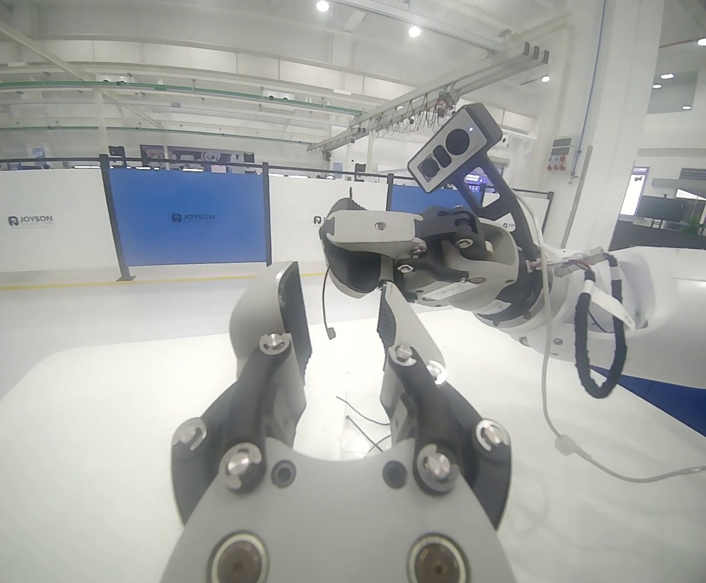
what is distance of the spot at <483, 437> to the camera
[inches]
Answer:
2.7
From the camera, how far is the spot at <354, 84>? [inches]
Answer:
203.5
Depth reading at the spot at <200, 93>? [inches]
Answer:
170.3
